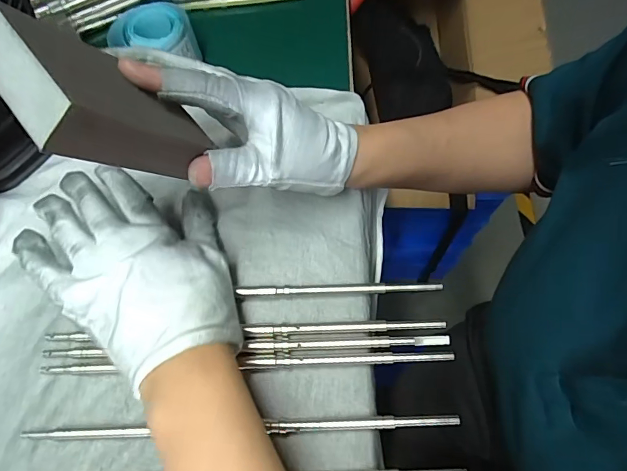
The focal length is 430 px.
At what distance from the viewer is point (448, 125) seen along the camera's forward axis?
1.070 ft

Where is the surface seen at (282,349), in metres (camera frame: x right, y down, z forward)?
(-0.020, 0.073, 0.276)

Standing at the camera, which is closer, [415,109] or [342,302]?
[342,302]

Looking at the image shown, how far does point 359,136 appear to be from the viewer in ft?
0.97

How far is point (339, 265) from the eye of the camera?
11.91 inches

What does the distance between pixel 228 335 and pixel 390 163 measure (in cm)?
16.1

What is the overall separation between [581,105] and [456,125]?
0.08 meters

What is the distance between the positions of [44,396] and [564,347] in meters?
0.31

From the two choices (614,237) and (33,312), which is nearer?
(614,237)

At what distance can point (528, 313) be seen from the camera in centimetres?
24.2

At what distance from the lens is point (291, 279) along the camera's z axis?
30.3 cm

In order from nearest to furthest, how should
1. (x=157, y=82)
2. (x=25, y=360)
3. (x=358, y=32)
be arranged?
(x=157, y=82) < (x=25, y=360) < (x=358, y=32)

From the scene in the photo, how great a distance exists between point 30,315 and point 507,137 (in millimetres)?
366

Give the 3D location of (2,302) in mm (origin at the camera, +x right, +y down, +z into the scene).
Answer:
(-220, 48, 304)

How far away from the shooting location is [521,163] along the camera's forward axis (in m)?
0.33

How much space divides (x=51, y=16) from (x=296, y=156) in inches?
10.67

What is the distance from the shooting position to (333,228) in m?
0.32

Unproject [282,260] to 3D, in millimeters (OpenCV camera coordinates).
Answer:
(-22, 18, 308)

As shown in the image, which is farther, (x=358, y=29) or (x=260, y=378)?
(x=358, y=29)

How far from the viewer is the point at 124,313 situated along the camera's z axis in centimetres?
24.3

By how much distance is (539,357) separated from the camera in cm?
22.9

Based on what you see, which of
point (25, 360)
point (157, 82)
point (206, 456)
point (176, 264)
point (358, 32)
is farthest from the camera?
point (358, 32)

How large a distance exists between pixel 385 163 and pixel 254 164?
103mm
